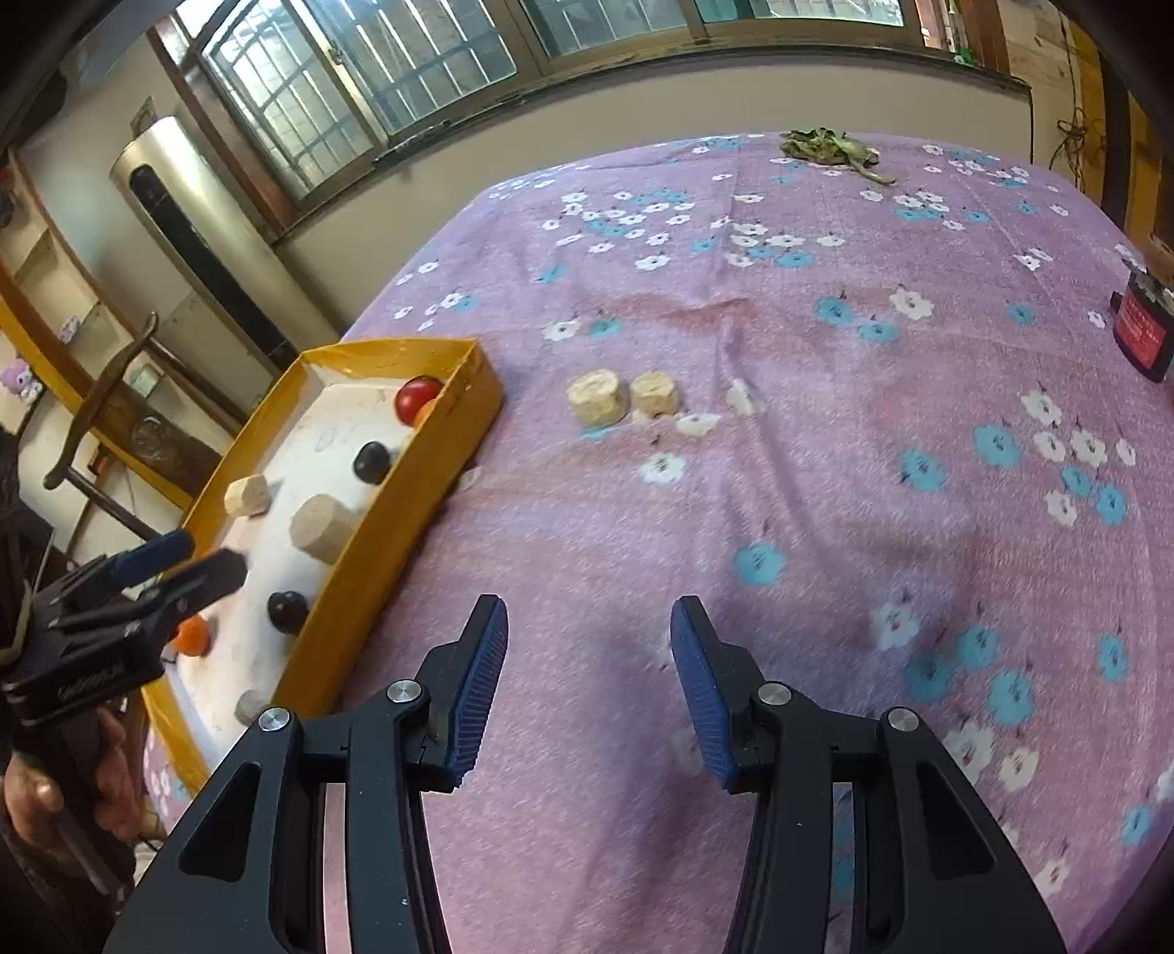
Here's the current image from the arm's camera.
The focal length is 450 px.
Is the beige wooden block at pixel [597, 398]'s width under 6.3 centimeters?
yes
